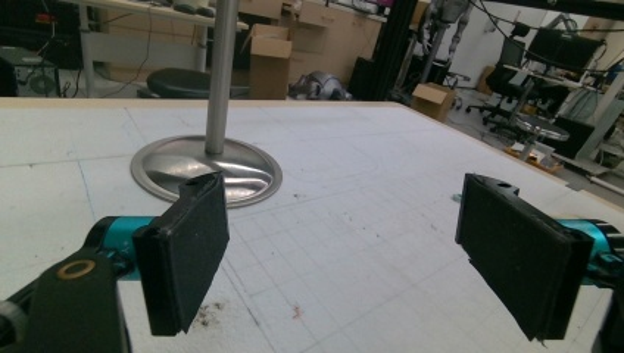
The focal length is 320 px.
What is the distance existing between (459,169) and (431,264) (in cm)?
26.9

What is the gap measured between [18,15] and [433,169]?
2.72m

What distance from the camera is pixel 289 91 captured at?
9.125 ft

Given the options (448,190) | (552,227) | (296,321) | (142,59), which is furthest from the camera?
(142,59)

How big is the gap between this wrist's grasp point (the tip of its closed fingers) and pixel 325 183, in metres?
0.25

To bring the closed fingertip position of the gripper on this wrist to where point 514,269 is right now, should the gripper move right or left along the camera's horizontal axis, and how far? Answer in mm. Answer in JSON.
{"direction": "right", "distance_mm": 38}

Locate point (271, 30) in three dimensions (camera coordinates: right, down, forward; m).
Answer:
(-0.321, -1.159, 2.518)

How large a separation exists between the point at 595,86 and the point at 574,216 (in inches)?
146.51

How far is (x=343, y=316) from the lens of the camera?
0.21 m

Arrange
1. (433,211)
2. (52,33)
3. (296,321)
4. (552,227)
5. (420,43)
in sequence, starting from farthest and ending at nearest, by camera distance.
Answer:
(420,43) → (52,33) → (433,211) → (296,321) → (552,227)

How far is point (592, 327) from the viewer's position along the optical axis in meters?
0.26

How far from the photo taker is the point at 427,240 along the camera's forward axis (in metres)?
0.31

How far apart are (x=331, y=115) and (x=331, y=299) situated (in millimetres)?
422

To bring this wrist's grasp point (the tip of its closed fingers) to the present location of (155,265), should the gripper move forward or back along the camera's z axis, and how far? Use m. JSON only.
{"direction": "back", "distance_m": 0.049}

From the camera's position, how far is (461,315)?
23.6 centimetres

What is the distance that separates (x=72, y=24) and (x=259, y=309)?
2686 mm

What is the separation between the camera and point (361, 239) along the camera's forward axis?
290mm

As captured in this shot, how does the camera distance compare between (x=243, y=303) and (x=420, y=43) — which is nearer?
(x=243, y=303)

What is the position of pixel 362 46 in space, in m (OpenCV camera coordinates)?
(0.529, -1.363, 3.332)

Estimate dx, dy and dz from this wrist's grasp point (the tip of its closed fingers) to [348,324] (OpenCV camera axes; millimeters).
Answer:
(14, 89, 95)

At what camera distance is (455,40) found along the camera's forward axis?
11.217 feet

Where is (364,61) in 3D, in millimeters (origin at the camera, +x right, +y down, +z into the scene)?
(522, -1160, 3200)

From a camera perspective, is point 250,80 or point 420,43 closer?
point 250,80

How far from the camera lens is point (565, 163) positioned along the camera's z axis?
9.722 ft

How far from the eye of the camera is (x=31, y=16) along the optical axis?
2.02 meters

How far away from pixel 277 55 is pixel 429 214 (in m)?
2.07

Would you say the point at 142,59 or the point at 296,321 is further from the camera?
the point at 142,59
